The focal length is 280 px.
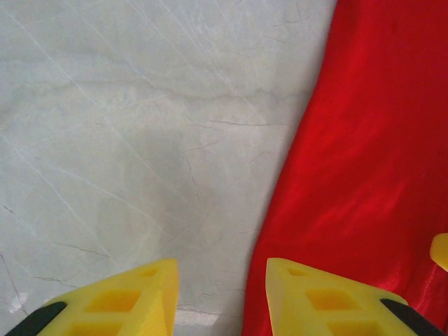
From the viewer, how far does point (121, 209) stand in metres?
0.131

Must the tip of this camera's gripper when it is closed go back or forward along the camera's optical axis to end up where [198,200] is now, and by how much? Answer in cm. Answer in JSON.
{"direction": "forward", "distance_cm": 4.7}

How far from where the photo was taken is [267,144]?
5.76 inches

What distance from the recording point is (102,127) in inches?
5.00

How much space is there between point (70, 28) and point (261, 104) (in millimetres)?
96

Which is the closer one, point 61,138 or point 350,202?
point 61,138

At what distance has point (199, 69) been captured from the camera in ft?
0.446

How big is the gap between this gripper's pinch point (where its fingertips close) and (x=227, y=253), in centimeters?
5.3

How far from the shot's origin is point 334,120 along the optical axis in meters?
0.149

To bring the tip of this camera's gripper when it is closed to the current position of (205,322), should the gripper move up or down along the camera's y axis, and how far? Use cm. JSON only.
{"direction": "down", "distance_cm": 4.6}

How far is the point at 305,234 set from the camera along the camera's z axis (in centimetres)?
14.8

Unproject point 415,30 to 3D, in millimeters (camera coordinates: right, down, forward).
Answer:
(114, -81, 158)

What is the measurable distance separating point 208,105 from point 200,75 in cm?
1.5

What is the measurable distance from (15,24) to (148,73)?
5.7 cm

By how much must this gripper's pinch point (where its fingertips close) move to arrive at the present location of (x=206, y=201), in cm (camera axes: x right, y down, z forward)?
(-0.8, -1.9, 4.8)

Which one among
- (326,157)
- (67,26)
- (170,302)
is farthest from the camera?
(326,157)

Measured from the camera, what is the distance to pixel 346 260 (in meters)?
0.154

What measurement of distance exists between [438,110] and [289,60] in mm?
98

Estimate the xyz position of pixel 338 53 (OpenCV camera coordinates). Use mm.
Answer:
(64, -62, 147)

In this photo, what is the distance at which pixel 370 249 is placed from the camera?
157 millimetres

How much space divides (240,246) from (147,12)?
0.409 ft

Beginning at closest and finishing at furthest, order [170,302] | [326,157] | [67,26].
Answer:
[170,302] → [67,26] → [326,157]

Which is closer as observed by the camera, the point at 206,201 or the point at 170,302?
the point at 170,302

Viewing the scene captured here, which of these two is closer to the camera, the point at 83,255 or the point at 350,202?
the point at 83,255

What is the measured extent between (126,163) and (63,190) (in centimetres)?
3.1

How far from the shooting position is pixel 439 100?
16.4 centimetres

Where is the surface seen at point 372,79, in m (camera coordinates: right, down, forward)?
(0.085, -0.050, 0.153)
